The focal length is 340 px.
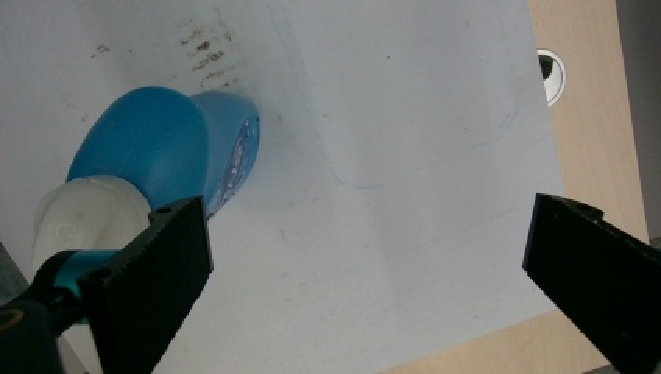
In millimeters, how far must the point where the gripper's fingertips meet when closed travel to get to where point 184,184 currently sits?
79

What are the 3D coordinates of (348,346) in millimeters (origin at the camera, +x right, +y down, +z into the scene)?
(19, 165, 348)

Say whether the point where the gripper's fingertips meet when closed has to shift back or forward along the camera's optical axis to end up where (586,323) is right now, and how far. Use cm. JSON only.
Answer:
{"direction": "back", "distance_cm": 3.6}

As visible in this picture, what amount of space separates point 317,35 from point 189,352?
0.326 metres

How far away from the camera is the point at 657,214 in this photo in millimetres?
335

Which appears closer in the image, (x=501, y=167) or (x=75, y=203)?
(x=75, y=203)

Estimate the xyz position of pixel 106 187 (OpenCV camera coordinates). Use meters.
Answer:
(-0.076, 0.000, 0.115)

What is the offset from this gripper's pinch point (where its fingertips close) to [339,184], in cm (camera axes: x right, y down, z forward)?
(-0.1, -0.8, 19.6)

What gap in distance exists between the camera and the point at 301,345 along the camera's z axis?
344 mm

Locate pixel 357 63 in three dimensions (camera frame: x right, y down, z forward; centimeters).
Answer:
(2.3, -10.4, 28.5)

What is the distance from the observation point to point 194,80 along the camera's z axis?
0.920 feet

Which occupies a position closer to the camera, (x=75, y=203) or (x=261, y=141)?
(x=75, y=203)

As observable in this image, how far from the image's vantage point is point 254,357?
0.345 metres

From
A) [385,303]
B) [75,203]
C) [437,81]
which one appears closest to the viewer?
[75,203]

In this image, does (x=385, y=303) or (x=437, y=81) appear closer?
(x=437, y=81)

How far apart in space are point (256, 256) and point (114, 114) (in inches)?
8.11

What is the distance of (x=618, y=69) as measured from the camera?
0.995 ft

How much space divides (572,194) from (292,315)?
0.982ft

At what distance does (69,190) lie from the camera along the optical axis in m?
0.111

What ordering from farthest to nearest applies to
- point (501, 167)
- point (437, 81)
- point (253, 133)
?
point (501, 167) > point (437, 81) > point (253, 133)

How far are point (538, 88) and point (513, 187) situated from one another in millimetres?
92

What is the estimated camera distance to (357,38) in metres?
0.280

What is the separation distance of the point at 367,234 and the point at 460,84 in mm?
158

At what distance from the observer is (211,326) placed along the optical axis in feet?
1.096

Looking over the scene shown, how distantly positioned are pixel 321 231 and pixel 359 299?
8.2 cm

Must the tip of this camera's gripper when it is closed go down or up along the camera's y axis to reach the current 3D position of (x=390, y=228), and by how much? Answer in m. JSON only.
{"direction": "down", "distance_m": 0.033}

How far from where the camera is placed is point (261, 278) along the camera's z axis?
0.325m
